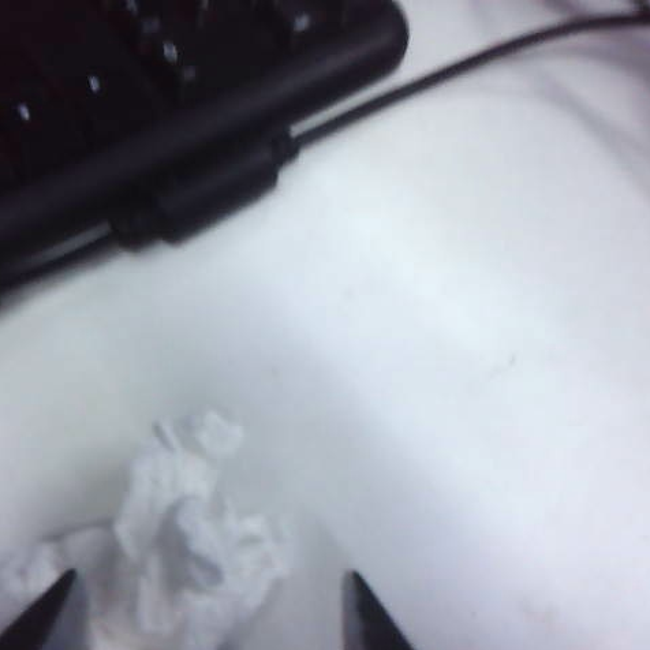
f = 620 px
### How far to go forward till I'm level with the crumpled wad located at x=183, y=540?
It's 0.5 in.

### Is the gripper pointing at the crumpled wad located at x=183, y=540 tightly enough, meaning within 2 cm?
yep

